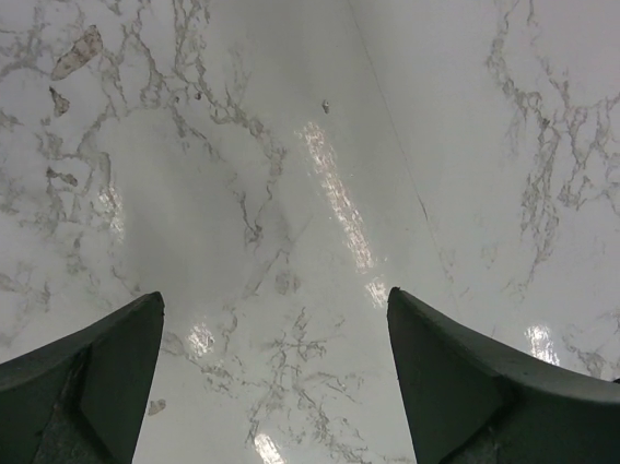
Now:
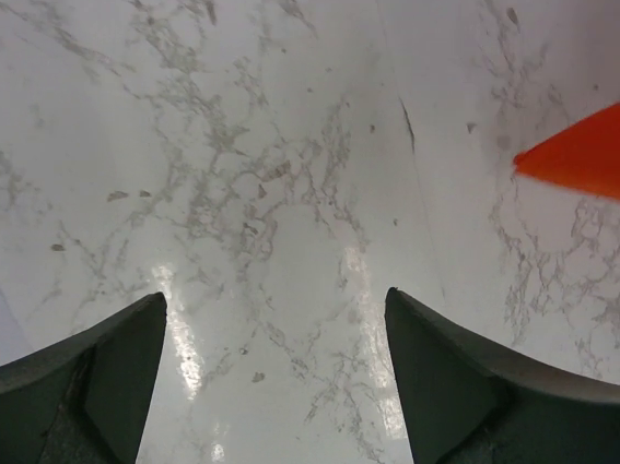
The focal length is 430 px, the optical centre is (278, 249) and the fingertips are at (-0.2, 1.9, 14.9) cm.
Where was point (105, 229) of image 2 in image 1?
out of view
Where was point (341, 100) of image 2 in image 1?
out of view
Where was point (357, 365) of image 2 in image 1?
[306, 350]
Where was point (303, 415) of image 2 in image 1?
[241, 437]
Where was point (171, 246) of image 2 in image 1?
out of view
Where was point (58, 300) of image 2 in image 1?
out of view
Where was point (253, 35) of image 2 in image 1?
out of view
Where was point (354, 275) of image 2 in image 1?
[271, 215]
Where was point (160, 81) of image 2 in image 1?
out of view
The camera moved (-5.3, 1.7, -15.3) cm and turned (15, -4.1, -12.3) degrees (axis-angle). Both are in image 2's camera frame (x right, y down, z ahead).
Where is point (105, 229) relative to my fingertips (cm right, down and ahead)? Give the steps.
Same point in image 1: out of view, so can't triangulate
Estimated depth ≈ 33.6 cm
Right of the camera = (x - centre x) × depth / focal length = (105 - 278) × 33.6 / 430 = -13.5 cm
Down from the camera = (y - centre y) × depth / focal length = (229 - 249) × 33.6 / 430 = -1.6 cm
From the fingertips = (right, down, depth) - fingertips = (-13.5, -1.6, 33.6) - (-0.2, 1.9, 14.9) = (-13.3, -3.5, 18.7) cm
Between the fingers? no
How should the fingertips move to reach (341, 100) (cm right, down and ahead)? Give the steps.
Same point in image 1: out of view, so can't triangulate
Estimated depth ≈ 34.8 cm
Right of the camera = (x - centre x) × depth / focal length = (341 - 278) × 34.8 / 430 = 5.1 cm
Down from the camera = (y - centre y) × depth / focal length = (100 - 249) × 34.8 / 430 = -12.1 cm
From the fingertips = (right, down, depth) - fingertips = (5.1, -12.1, 34.8) - (-0.2, 1.9, 14.9) = (5.3, -14.0, 19.9) cm
Between the fingers? no
